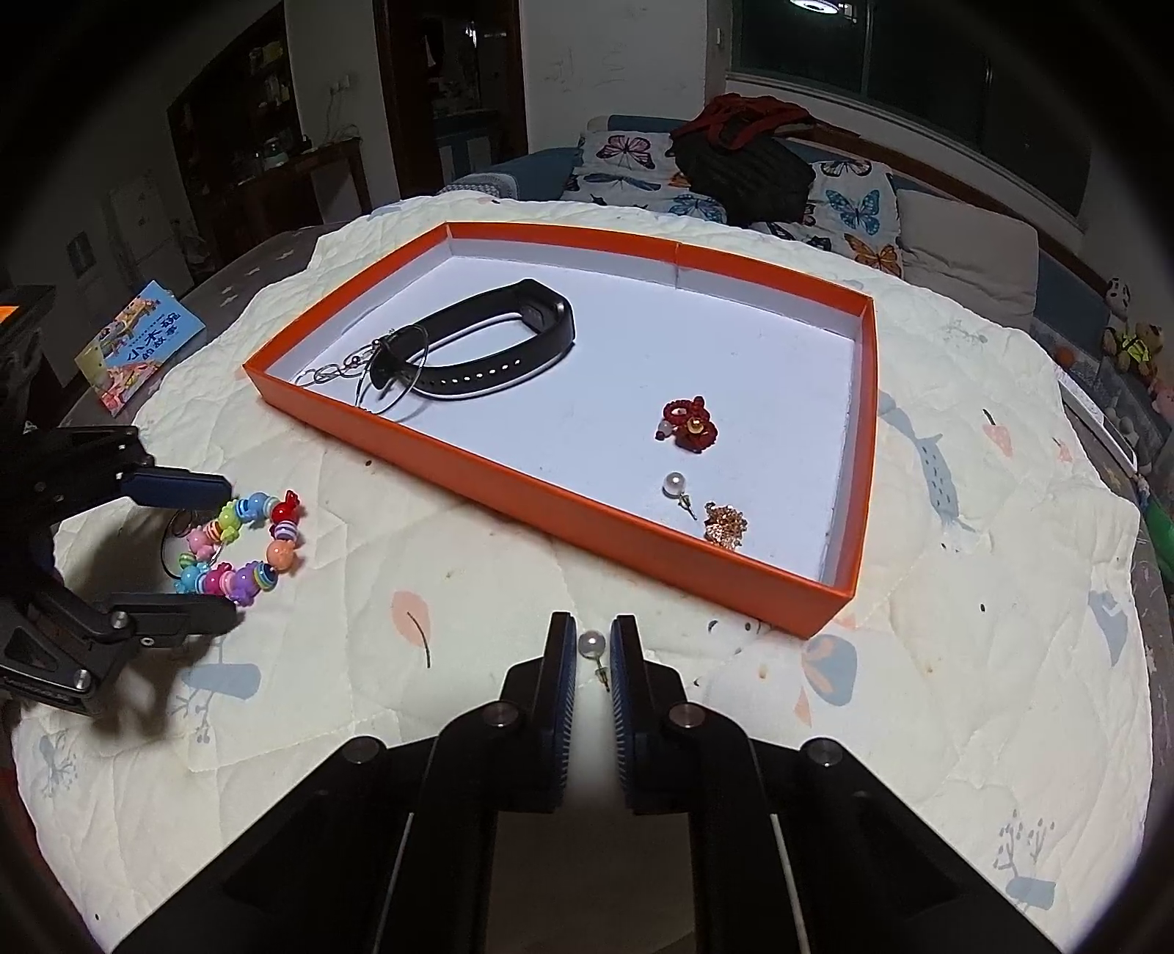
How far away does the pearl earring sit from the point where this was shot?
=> I'd say 4.9 inches.
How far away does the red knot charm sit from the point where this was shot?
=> I'd say 6.3 inches.
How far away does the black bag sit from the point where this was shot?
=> I'd say 43.5 inches.
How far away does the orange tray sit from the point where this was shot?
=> I'd say 5.3 inches.
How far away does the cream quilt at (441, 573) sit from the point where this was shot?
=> I'd say 5.6 inches.
